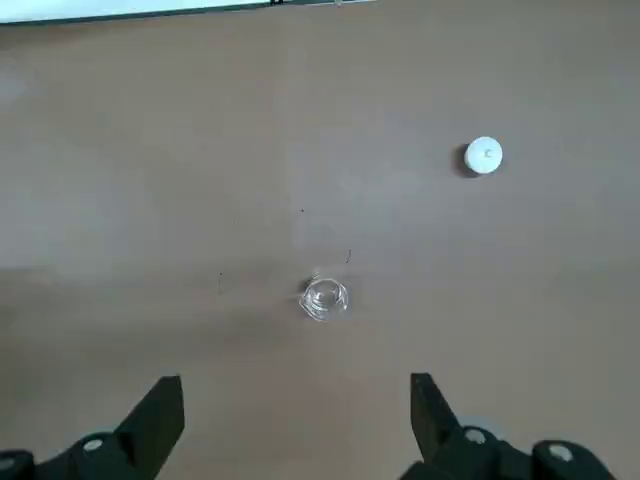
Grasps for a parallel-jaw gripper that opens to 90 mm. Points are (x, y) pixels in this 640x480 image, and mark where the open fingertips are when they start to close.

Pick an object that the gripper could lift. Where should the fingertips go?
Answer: [[469, 135], [487, 179]]

